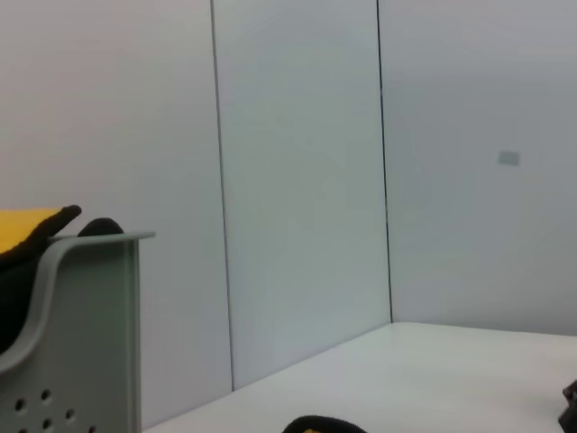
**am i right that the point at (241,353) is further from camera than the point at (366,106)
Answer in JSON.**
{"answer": false}

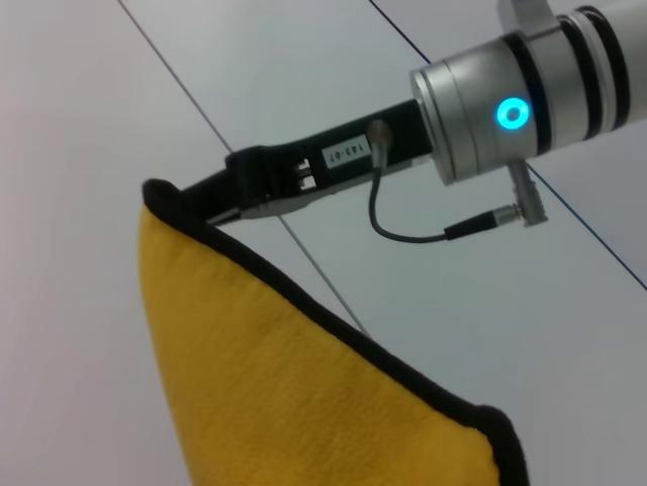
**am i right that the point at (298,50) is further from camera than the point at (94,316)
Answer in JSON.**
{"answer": true}

